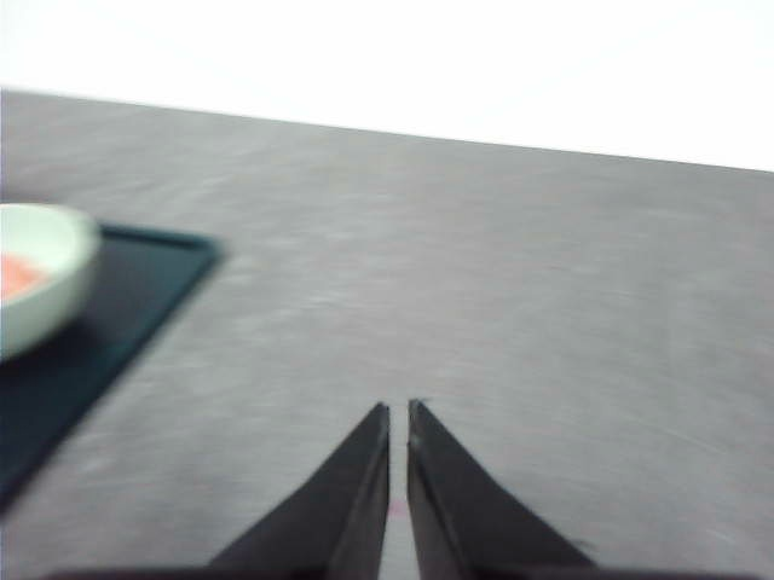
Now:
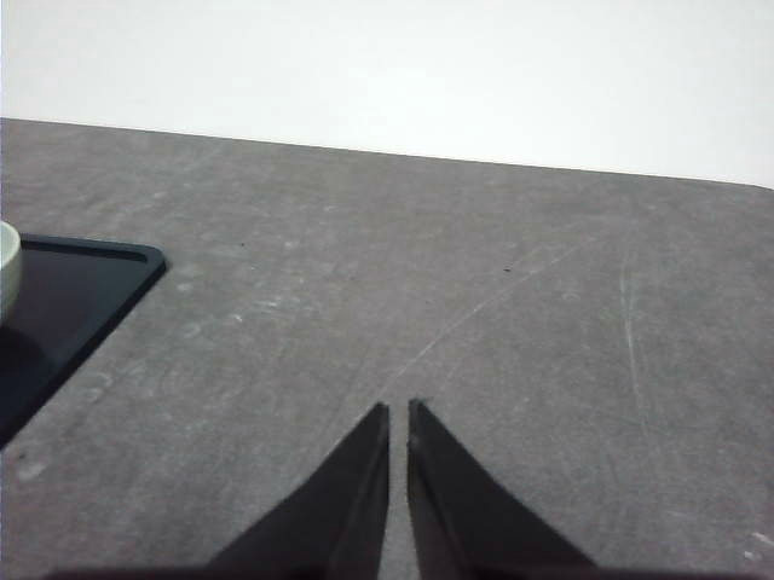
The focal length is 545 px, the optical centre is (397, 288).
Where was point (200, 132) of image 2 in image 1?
[255, 113]
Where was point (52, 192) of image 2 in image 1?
[115, 176]
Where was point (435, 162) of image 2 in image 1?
[490, 147]
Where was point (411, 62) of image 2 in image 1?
[469, 42]
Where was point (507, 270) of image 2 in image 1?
[557, 268]
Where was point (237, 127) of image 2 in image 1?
[292, 109]
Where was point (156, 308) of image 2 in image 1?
[209, 300]
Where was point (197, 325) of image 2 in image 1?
[249, 320]
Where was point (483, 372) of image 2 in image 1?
[526, 381]
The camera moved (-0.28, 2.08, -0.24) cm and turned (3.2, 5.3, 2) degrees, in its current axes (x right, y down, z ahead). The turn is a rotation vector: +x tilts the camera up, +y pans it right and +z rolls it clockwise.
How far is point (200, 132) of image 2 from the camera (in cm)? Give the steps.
Same point in image 1: (255, 113)
Lens distortion: small
Without the rotation = (255, 113) rotated by (-3.2, -5.3, -2) degrees = (197, 147)
Disparity in y = 147 - 132 = 15 px
Pixels from centre = 147 - 288 = -141 px
Depth = (focal length * move down - pixels from centre * move ahead) / disparity = (545 * 2.08 - (-141) * (-0.24)) / 15 = (1133.6 - 33.84) / 15 = 1099.76 / 15 = 73.3 cm
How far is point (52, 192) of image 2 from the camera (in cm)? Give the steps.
Same point in image 1: (115, 176)
Lens distortion: small
Without the rotation = (115, 176) rotated by (-3.2, -5.3, -2) degrees = (47, 213)
Disparity in y = 213 - 192 = 21 px
Pixels from centre = 213 - 288 = -75 px
Depth = (focal length * move down - pixels from centre * move ahead) / disparity = (545 * 2.08 - (-75) * (-0.24)) / 21 = (1133.6 - 18) / 21 = 1115.6 / 21 = 53.1 cm
